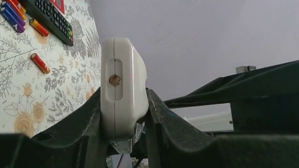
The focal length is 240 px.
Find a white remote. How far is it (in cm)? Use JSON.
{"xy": [123, 87], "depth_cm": 10.3}
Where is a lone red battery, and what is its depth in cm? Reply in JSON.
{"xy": [40, 63], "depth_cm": 37.2}
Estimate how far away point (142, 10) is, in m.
0.794
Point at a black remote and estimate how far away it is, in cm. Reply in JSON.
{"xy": [45, 9], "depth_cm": 39.6}
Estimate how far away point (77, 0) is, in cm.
63.9
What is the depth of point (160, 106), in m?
0.110
